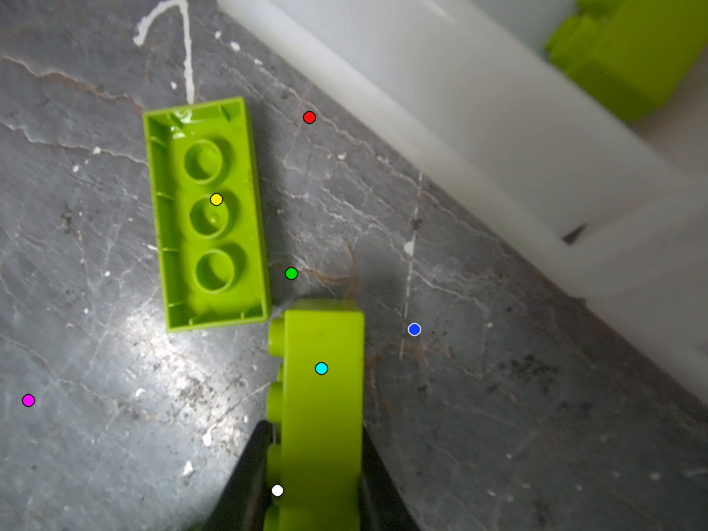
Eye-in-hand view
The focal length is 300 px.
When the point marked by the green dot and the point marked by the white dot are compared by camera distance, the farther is the point marked by the green dot.
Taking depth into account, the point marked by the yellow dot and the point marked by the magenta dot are 0.098 m apart.
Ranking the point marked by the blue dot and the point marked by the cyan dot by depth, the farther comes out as the point marked by the blue dot.
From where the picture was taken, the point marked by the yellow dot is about 0.088 m away.
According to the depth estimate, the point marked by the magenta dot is 0.091 m from the camera.
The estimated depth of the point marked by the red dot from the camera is 0.102 m.
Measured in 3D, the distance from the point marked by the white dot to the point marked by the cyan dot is 0.030 m.
